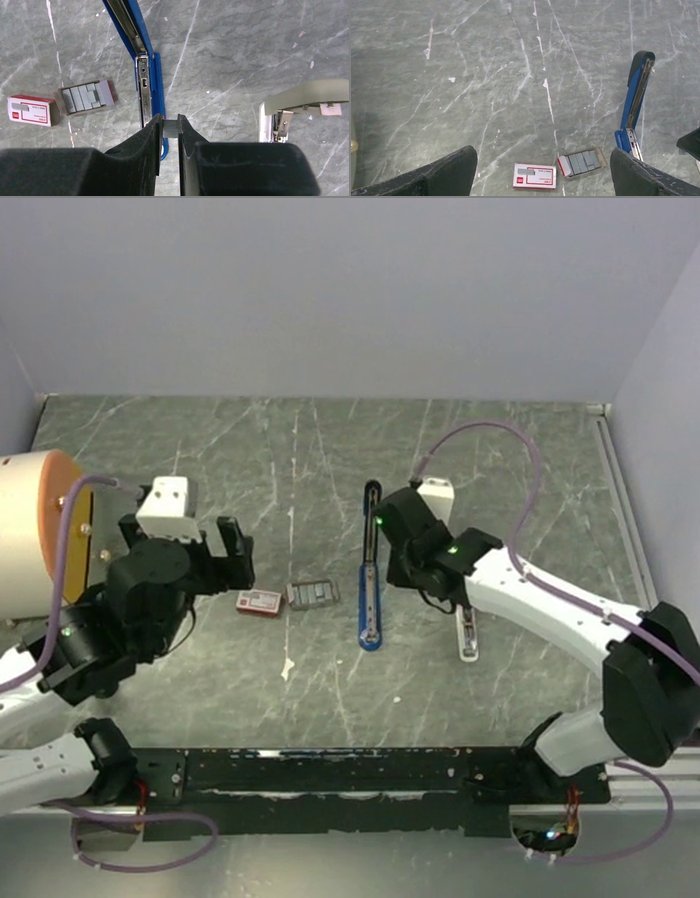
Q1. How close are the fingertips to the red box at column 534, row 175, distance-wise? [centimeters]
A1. 24.2 centimetres.

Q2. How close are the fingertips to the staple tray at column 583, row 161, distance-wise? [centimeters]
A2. 27.8 centimetres.

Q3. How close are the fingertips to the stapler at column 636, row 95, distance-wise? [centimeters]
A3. 30.3 centimetres.

